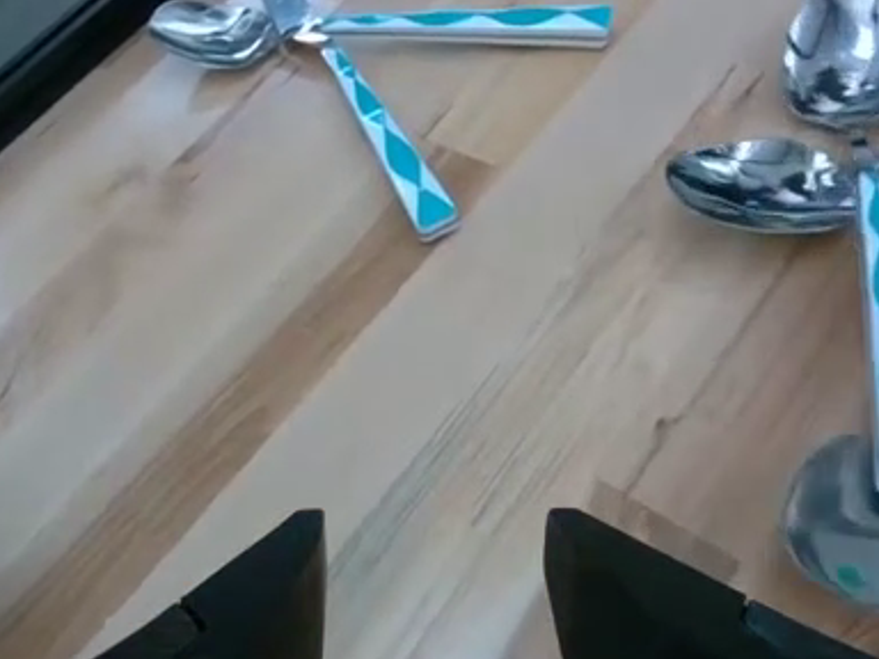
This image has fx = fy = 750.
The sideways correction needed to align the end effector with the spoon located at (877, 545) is 10.1 cm to the right.
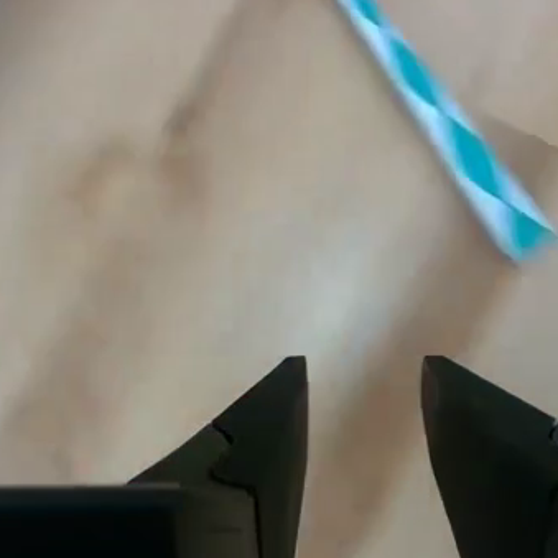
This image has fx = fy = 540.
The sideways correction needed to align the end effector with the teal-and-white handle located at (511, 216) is 4.8 cm to the right.
